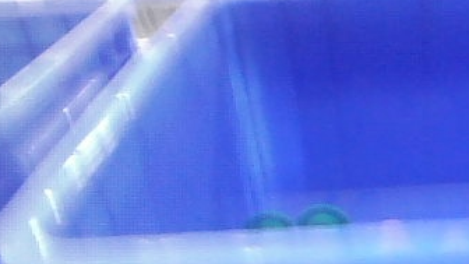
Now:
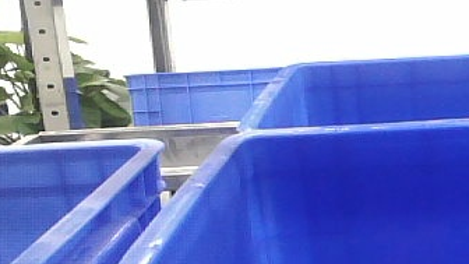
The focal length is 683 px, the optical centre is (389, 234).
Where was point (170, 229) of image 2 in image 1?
[141, 81]
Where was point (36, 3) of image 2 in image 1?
out of view
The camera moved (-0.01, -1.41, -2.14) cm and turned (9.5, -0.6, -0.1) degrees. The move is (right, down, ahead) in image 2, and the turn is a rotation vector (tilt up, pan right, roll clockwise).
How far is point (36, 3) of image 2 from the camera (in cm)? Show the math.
In image 1: out of view, so can't triangulate
Estimated depth ≈ 129.2 cm
